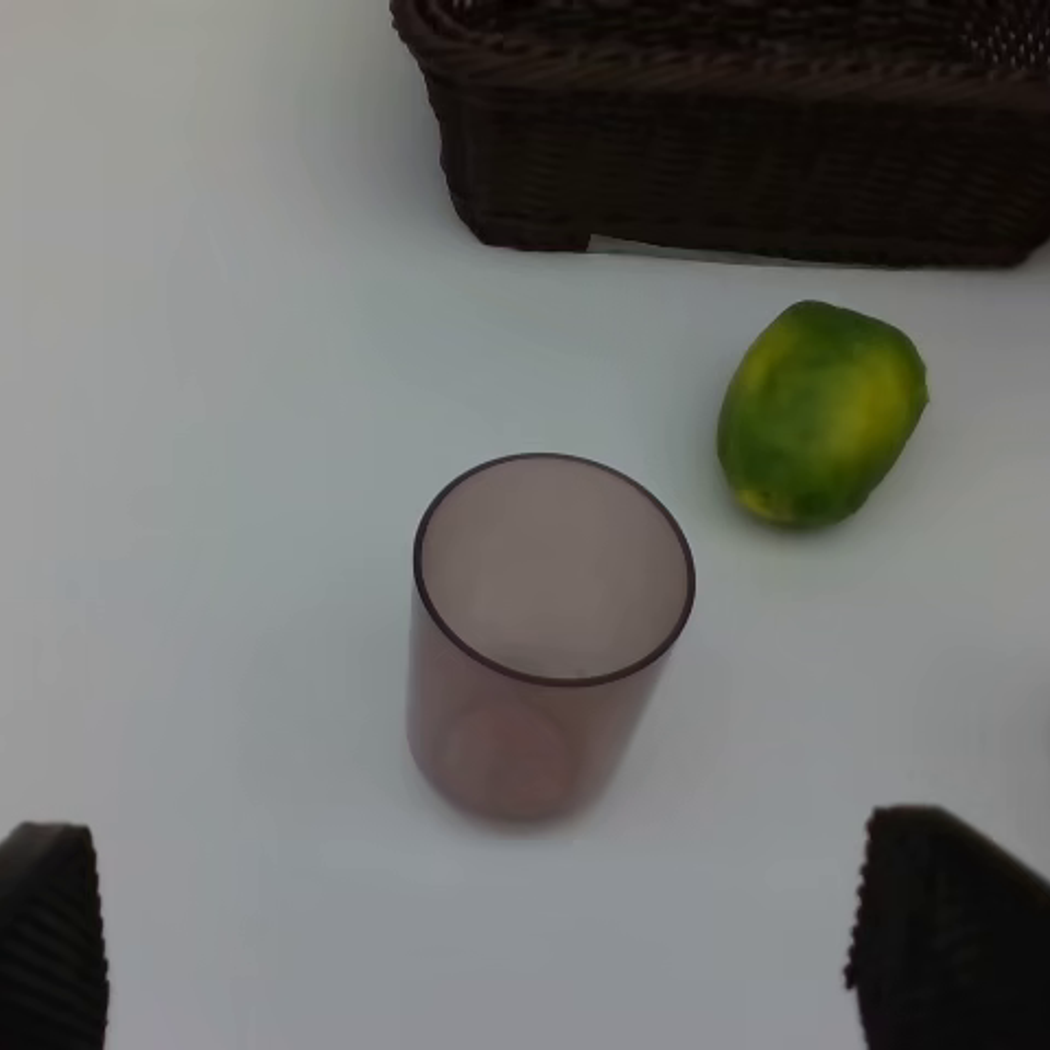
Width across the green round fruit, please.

Approx. 2.4 inches.

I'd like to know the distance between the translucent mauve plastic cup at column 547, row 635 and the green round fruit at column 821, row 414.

Approx. 4.8 inches.

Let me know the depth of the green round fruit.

Approx. 16.8 inches.

